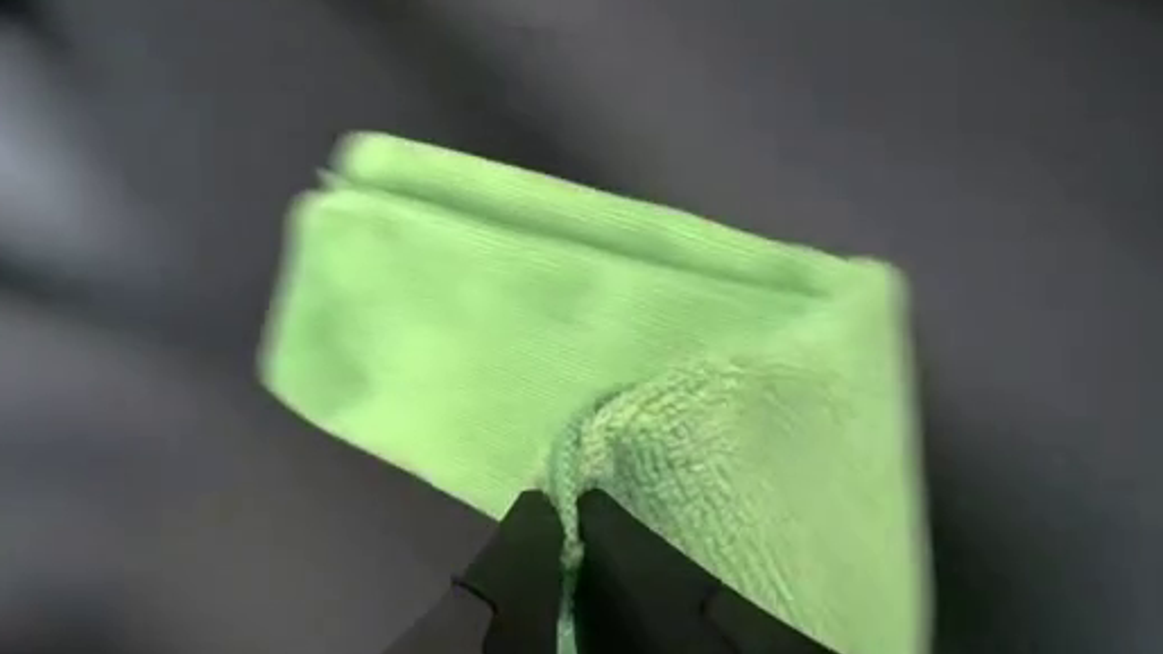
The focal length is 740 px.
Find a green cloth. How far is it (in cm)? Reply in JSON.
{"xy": [544, 336], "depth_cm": 22.9}
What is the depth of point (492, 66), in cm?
25.2
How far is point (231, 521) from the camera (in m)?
0.30
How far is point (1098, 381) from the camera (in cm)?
16.7
